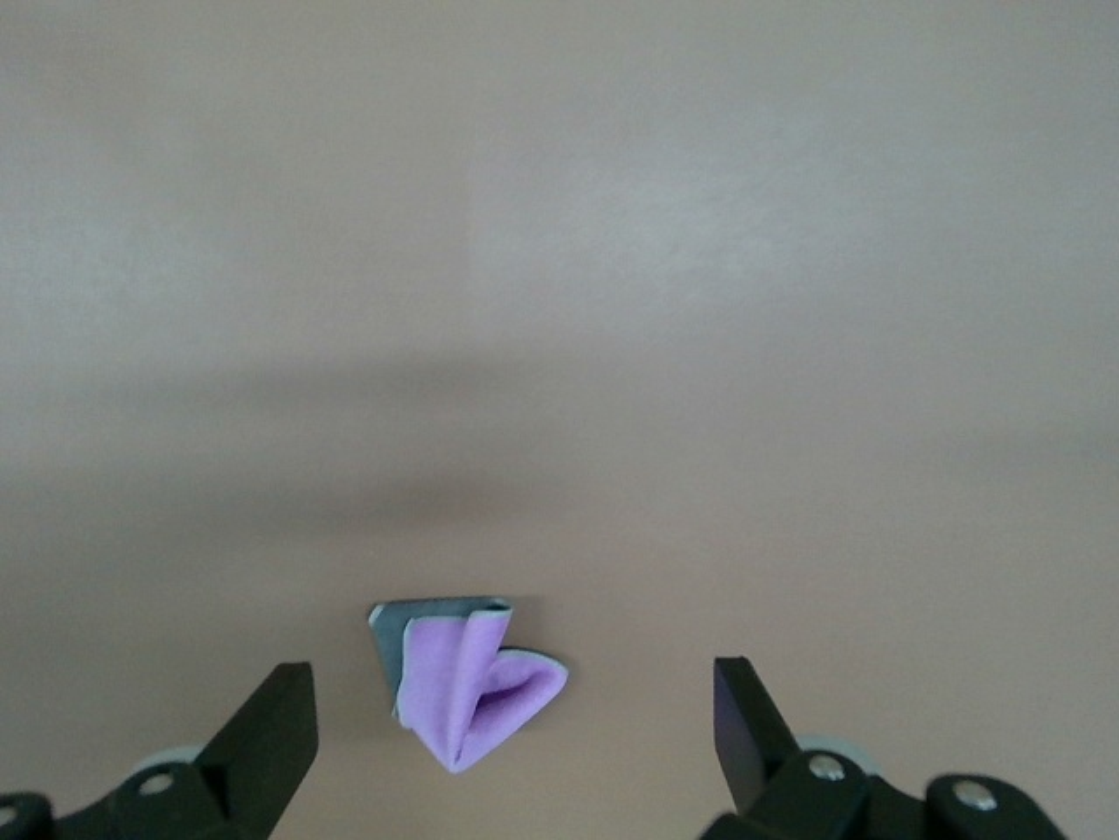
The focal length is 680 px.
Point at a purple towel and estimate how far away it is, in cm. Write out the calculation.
Pixel: (467, 692)
Opposite edges: (400, 603), (515, 732)
Span in pixels = √((515 − 400)² + (732 − 603)²) = 173 px
Real span ≈ 14.0 cm
Depth = focal length × real span ÷ span in pixels = 680 × 14.0 ÷ 173 = 55.0 cm
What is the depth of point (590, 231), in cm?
50.2
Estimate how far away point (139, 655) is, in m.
0.564
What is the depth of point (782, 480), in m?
0.540
